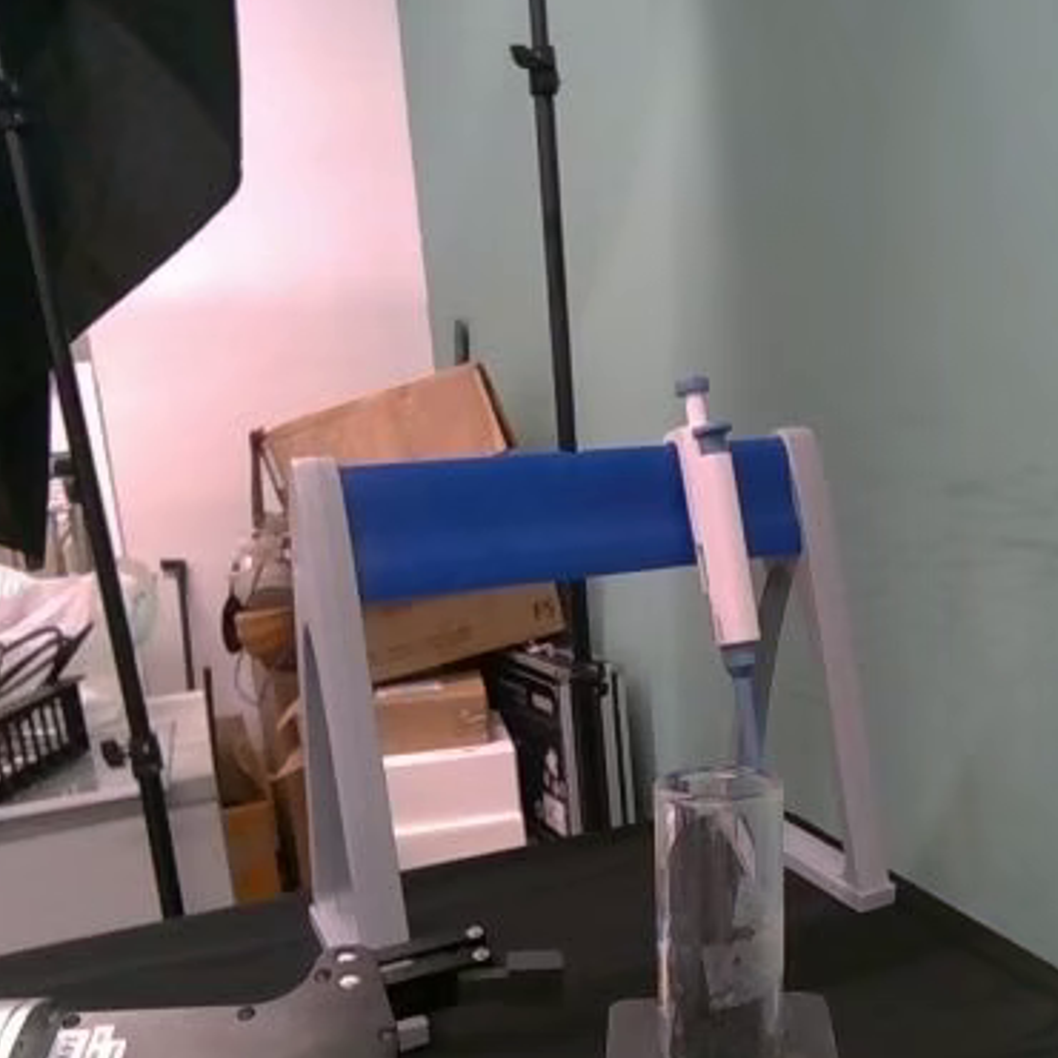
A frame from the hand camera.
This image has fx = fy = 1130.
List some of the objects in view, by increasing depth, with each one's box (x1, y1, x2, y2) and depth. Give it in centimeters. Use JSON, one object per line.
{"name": "white box", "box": [383, 718, 526, 869], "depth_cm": 172.4}
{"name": "cardboard box", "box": [263, 363, 563, 683], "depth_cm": 175.0}
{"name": "cardboard box", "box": [375, 669, 489, 755], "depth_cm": 178.2}
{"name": "cardboard box", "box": [223, 798, 283, 904], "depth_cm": 202.1}

